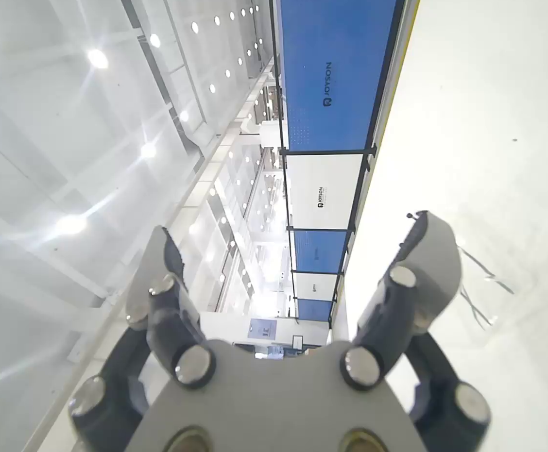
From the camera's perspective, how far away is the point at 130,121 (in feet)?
10.841

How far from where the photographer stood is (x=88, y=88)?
2.736 m

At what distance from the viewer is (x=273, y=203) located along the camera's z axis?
22.362 ft

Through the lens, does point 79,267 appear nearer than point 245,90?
Yes

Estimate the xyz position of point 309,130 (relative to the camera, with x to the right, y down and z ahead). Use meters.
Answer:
(0.444, -1.124, 2.473)

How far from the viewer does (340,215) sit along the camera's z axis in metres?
3.222

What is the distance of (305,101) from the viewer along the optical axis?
6.648ft

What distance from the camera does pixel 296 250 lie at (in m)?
3.918

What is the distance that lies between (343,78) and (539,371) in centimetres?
216.7

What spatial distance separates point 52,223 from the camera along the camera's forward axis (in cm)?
290.8

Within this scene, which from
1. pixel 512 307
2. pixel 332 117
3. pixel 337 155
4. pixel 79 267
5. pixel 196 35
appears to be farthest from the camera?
pixel 196 35

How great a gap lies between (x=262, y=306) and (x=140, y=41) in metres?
6.126

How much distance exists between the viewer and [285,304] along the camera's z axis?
6103 mm

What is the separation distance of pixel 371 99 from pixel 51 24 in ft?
11.342

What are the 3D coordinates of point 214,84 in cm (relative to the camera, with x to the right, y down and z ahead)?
(-126.2, -316.2, 475.9)

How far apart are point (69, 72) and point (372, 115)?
3.468 m

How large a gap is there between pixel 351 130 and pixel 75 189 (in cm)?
355.3

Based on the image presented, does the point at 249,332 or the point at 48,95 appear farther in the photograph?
the point at 249,332

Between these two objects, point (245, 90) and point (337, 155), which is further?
point (245, 90)

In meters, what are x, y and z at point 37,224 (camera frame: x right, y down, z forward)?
(-2.845, -0.036, 2.779)

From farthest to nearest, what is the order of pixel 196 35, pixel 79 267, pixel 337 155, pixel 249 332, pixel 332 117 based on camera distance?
pixel 249 332
pixel 196 35
pixel 79 267
pixel 337 155
pixel 332 117

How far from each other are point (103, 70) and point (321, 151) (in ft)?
9.928

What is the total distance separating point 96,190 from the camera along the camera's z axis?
10.466 feet
